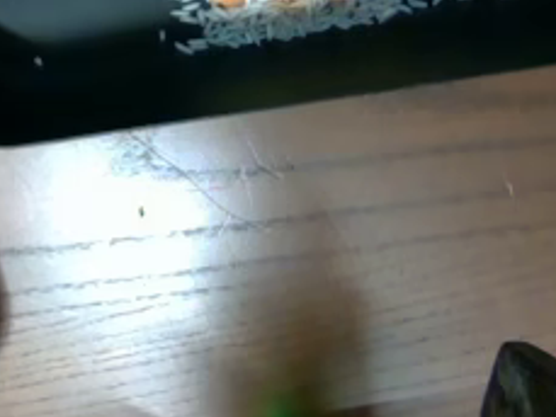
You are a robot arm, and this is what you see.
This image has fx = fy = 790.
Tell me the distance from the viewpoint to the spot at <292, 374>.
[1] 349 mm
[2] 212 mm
1
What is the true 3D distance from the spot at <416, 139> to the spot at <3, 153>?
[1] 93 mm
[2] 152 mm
2
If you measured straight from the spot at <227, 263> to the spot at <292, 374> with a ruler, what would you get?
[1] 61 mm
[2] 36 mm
1
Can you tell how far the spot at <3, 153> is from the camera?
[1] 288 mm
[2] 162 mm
1
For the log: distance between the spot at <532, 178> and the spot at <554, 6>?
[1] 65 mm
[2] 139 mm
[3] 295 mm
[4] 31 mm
1
